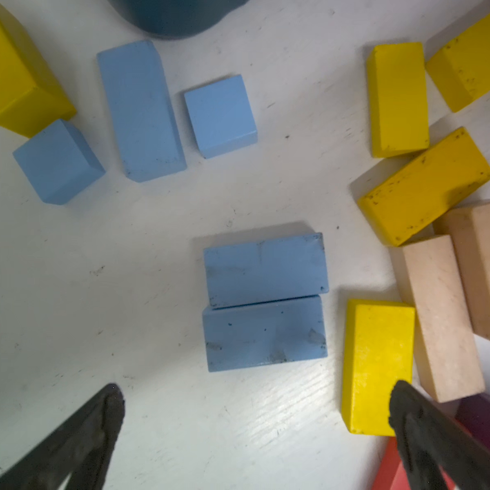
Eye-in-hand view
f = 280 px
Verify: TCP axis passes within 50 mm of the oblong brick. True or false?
false

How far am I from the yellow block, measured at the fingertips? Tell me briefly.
About 72 mm straight-line.

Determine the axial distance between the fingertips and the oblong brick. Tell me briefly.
87 mm or so.

